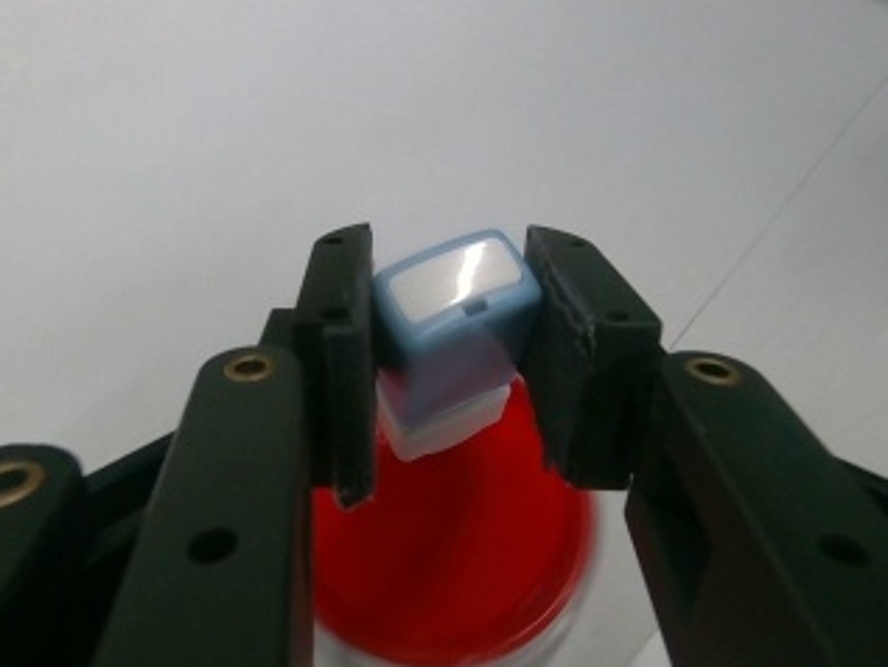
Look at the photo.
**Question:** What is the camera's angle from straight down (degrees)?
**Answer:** Around 34 deg

